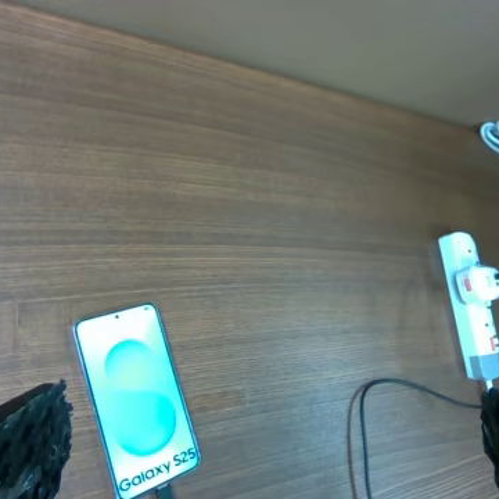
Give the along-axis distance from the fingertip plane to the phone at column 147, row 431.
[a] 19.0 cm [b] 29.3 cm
a
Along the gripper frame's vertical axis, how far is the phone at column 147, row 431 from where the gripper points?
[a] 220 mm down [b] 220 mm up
a
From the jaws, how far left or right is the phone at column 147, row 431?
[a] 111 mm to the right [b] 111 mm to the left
b
